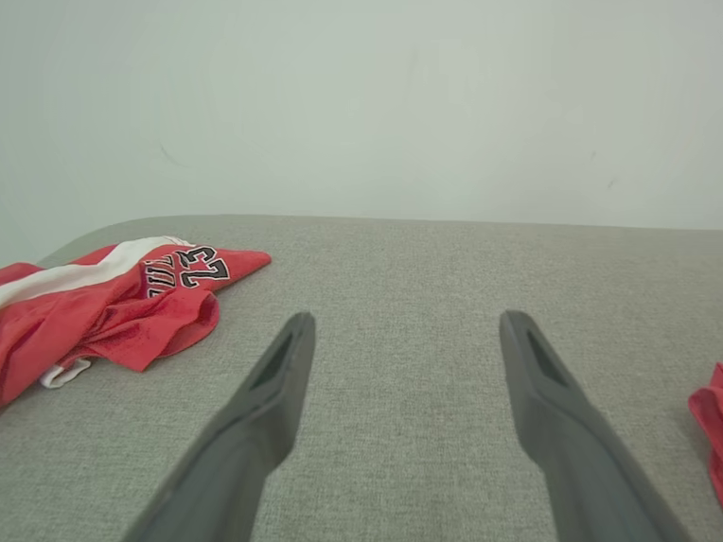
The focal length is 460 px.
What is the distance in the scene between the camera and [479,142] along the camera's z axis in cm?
57.4

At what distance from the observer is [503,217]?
61.3 cm

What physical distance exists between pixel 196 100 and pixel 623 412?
570 millimetres

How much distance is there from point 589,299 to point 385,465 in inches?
7.53

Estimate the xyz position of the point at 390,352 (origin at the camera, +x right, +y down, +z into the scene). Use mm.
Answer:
(17, 47, 262)

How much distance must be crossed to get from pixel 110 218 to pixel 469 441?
2.060 feet

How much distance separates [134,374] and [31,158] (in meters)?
0.529

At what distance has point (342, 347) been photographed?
268 mm

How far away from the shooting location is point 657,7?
491mm

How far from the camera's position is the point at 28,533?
18.5 centimetres

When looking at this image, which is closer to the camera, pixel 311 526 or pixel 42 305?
pixel 311 526

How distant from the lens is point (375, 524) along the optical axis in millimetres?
177

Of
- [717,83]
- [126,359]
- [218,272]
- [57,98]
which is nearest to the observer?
[126,359]

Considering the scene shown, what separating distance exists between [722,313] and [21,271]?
1.606 feet

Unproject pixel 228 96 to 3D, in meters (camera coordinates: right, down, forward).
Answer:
(-0.157, -0.209, 0.581)

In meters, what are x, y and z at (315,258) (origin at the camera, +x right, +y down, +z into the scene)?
(-0.036, -0.009, 0.372)

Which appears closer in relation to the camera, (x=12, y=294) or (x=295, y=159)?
(x=12, y=294)

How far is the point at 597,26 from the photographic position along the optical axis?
507mm

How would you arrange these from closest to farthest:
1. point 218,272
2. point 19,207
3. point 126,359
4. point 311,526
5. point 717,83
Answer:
point 311,526
point 126,359
point 218,272
point 717,83
point 19,207

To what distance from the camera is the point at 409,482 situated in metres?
0.191

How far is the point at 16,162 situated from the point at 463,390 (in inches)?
26.99

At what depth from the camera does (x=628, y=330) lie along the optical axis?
10.61 inches
